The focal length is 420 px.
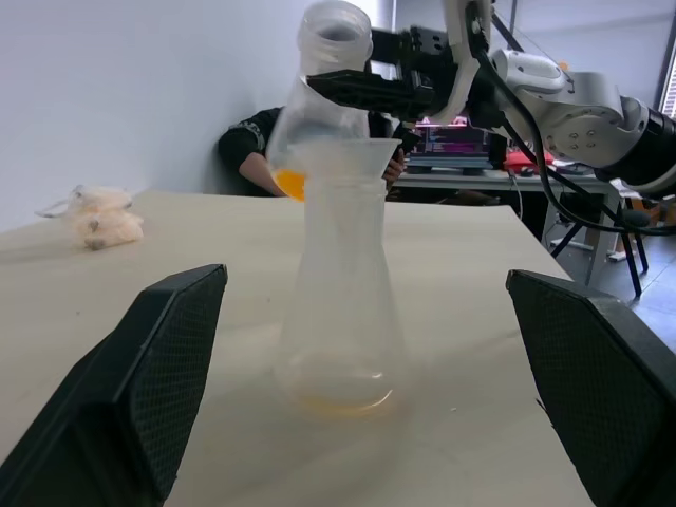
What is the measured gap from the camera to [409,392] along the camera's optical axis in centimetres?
25.6

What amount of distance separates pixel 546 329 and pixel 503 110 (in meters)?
0.25

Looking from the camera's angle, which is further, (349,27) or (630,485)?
(349,27)

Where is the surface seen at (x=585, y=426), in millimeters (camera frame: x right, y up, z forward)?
(43, -29, 70)

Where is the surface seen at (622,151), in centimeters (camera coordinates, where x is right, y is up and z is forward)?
(21.3, 7.8, 30.4)

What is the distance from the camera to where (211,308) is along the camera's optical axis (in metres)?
0.09

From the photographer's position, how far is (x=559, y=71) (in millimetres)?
288

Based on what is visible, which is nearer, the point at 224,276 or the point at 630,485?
the point at 630,485

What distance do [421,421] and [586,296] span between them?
7.06 inches

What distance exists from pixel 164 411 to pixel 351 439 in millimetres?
172

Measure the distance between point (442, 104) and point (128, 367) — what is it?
0.27 meters

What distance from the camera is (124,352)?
0.06 m

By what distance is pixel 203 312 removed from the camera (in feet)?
0.28

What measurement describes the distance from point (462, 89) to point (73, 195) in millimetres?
516

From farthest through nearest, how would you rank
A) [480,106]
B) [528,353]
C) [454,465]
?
[480,106], [454,465], [528,353]

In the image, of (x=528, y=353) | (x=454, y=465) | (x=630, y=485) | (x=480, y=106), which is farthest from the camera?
(x=480, y=106)

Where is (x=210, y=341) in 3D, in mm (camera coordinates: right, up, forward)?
(-27, -18, 89)

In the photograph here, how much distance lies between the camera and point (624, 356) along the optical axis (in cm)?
6.2

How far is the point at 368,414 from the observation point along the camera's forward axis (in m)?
0.24

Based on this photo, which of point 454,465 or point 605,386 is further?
point 454,465

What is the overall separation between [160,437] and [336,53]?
0.25m

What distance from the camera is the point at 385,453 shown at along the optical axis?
211mm

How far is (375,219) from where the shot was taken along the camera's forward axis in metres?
0.22
